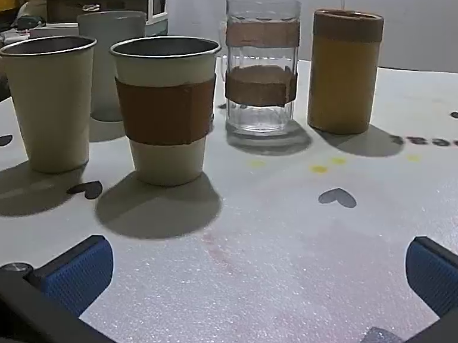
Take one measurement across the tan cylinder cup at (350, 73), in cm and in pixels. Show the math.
Actual size ≈ 6.7 cm
Edges: (311, 70), (376, 75)
Apparent size = √((376 - 311)² + (75 - 70)²) = 65 px
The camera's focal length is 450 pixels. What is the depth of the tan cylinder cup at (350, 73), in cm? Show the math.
Distance from the camera = focal length × actual size / apparent size = 450 × 6.7 / 65 = 46.4 cm
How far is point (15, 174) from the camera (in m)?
0.336
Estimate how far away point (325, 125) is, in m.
0.452
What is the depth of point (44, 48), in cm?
35.6
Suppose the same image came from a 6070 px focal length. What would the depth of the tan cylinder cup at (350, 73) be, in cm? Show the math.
Distance from the camera = focal length × actual size / apparent size = 6070 × 6.7 / 65 = 625.7 cm
